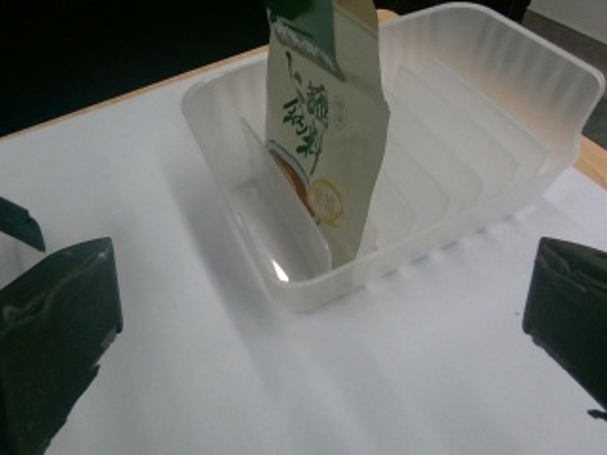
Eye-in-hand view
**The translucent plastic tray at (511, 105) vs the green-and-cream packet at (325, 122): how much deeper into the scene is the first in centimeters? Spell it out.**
Nine centimetres.

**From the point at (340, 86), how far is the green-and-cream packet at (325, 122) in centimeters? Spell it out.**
Three centimetres.

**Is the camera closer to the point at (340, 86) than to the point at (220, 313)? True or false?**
True.

